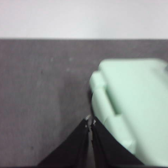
Please tell me whether the flat griddle cover located at (147, 105) or point (13, 19) is farther from the camera. Format: JSON
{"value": "point (13, 19)"}
Please tell me whether point (55, 40) or point (156, 88) is farther from the camera. Format: JSON
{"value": "point (55, 40)"}
Please tell me whether point (144, 21) or point (167, 75) is farther from the camera. Format: JSON
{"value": "point (144, 21)"}
Please tell me whether point (49, 121) or point (122, 15) is farther from the camera. Format: JSON
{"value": "point (122, 15)"}
